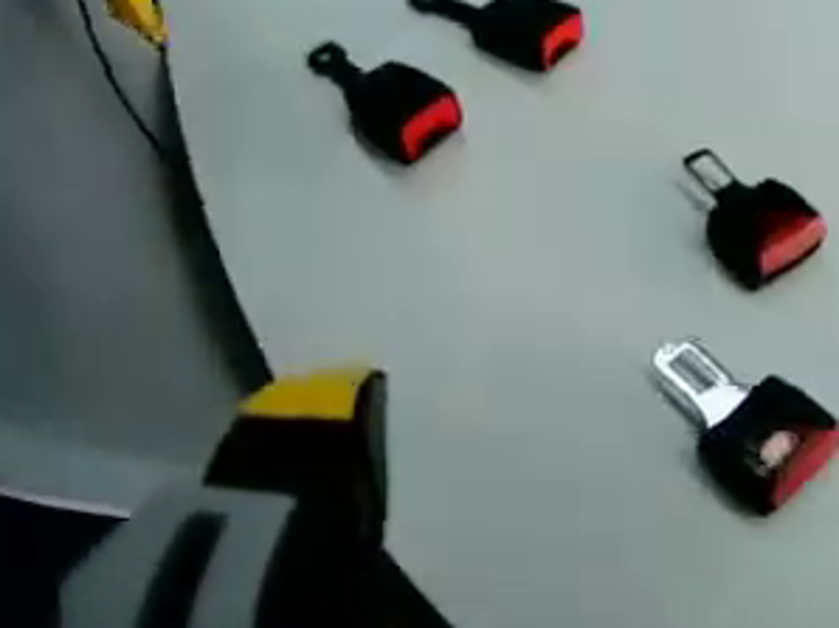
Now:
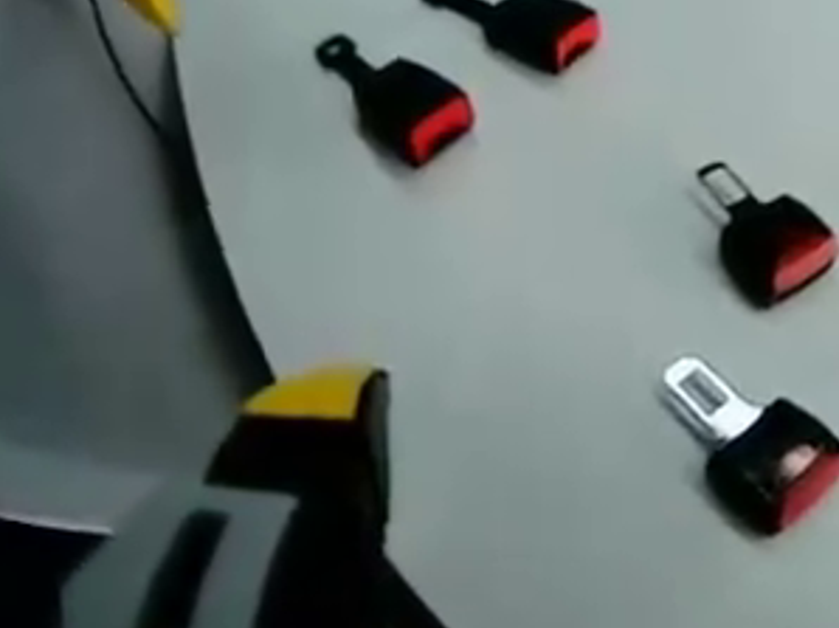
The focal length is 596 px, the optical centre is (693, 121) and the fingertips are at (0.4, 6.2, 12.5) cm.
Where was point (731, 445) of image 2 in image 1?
[720, 427]
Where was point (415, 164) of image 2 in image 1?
[405, 162]
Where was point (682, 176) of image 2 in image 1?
[669, 164]
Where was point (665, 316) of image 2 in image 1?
[654, 303]
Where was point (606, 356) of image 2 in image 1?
[598, 345]
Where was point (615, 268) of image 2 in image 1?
[604, 257]
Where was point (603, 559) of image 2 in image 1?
[600, 544]
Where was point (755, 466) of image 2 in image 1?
[746, 446]
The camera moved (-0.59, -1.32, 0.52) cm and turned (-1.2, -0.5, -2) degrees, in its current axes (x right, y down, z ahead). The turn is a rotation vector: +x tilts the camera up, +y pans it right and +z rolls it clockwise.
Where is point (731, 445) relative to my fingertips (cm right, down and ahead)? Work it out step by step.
Match in image 1: (720, 427)
Lens distortion: too large to triangulate
Depth ~ 21.8 cm
Right of the camera ~ 1.6 cm
Down from the camera ~ 13.3 cm
Offset = (right, down, depth) - fingertips = (1.6, 13.3, 21.8) - (0.4, 6.2, 12.5) = (1.2, 7.1, 9.3) cm
Between the fingers? no
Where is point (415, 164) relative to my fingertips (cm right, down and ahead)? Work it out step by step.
Match in image 1: (405, 162)
Lens distortion: large, but it mostly cancels out here
With the camera's turn undone = (405, 162) rotated by (1.2, 0.5, 2) degrees = (411, 139)
Shift in y = 139 - 164 = -25 px
Pixels from centre = 139 - 121 = 18 px
Depth = (focal length * move down - pixels from centre * move ahead) / shift = (596 * (-1.32) - 18 * 0.52) / (-25) = (-786.72 - 9.36) / (-25) = -796.08 / (-25) = 31.8 cm
Right of the camera ~ -16.1 cm
Down from the camera ~ 2.5 cm
Offset = (right, down, depth) - fingertips = (-16.1, 2.5, 31.8) - (0.4, 6.2, 12.5) = (-16.5, -3.7, 19.3) cm
Between the fingers? no
